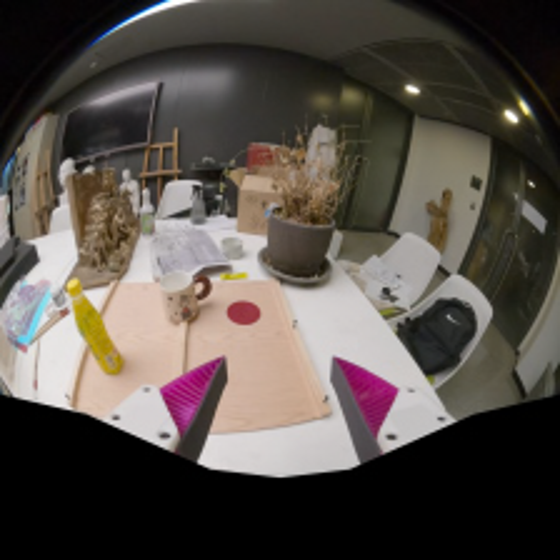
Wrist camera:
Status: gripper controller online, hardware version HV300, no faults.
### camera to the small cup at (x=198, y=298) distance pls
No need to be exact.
0.55 m

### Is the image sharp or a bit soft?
A bit soft

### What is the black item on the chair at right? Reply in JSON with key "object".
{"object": "backpack"}

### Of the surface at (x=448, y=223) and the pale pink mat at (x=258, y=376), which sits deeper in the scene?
The surface at (x=448, y=223)

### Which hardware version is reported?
HV300

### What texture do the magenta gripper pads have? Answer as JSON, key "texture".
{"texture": "ridged"}

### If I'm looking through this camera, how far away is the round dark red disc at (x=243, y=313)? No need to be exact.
0.58 m

